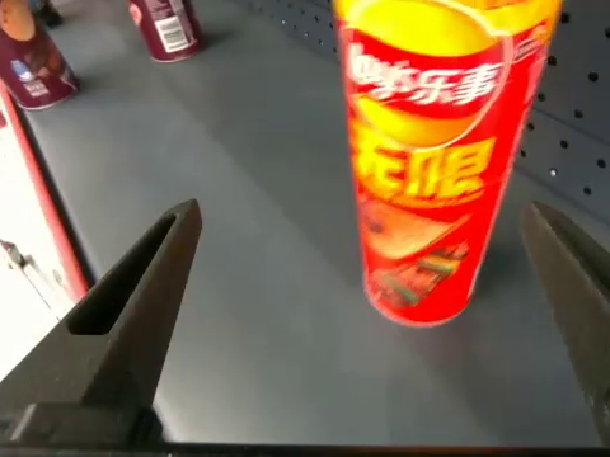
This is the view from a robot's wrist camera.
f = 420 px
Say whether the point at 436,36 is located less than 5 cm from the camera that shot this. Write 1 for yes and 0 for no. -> 0
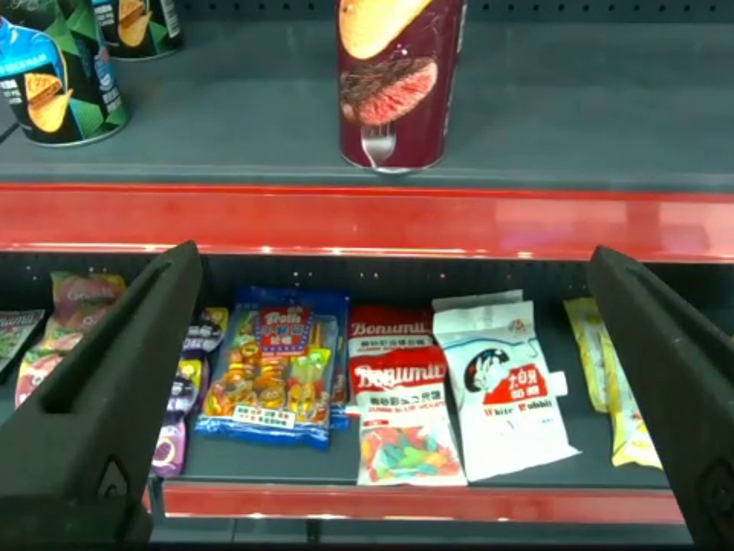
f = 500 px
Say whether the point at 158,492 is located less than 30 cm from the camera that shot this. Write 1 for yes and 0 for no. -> 0
